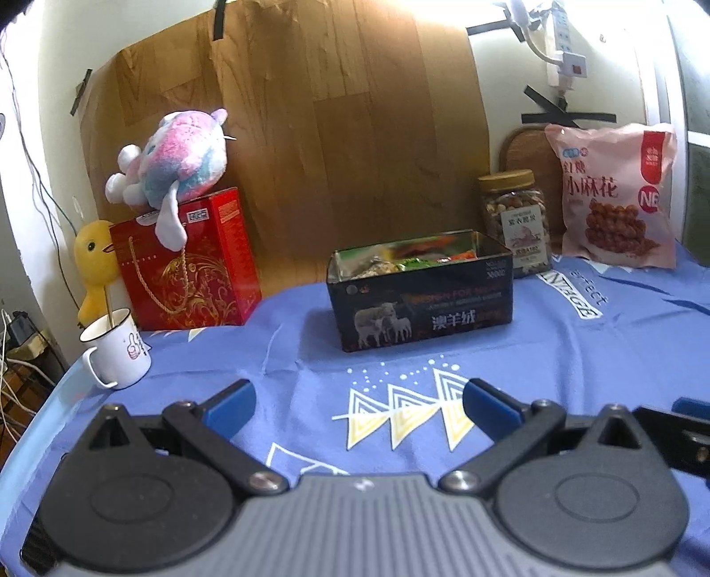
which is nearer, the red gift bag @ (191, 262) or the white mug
the white mug

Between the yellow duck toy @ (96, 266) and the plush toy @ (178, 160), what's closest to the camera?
the plush toy

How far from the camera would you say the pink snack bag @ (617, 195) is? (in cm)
roughly 37.2 cm

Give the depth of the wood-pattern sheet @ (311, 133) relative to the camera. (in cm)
roughly 46.5 cm

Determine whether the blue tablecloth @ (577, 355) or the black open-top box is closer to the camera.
the blue tablecloth

